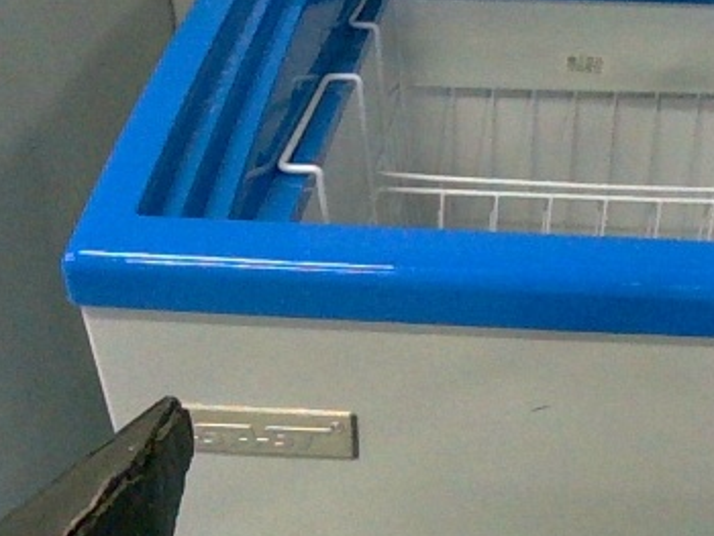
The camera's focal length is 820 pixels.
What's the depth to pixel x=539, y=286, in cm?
About 26.4 cm.

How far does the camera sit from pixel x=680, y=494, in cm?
It's 30.7 cm away.

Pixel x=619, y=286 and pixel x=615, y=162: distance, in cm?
Somewhere around 57.1 cm.

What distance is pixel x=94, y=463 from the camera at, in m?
Depth: 0.086 m.

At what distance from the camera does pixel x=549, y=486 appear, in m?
Pixel x=549, y=486 sits about 0.312 m away.

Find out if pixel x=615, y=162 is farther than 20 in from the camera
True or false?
true

